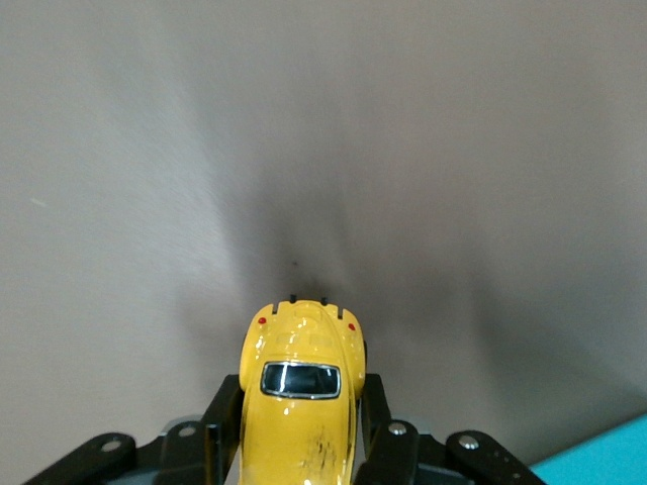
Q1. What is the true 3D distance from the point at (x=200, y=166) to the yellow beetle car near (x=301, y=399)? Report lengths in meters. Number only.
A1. 0.124

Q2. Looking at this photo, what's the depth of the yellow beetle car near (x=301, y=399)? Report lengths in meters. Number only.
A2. 0.119

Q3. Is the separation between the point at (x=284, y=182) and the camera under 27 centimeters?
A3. yes

